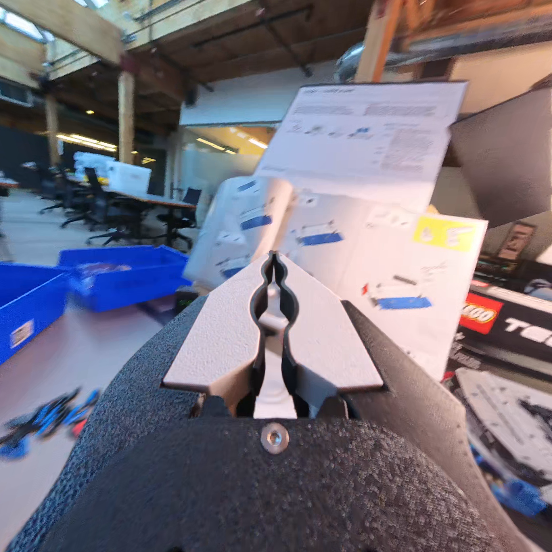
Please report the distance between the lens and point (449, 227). 28.7 centimeters
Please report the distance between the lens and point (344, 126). 39.6 centimeters
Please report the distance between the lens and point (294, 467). 4.5 centimeters
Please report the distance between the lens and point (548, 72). 225.6 centimeters
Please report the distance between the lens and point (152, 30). 376.8 centimeters
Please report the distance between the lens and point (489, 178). 28.0 centimeters
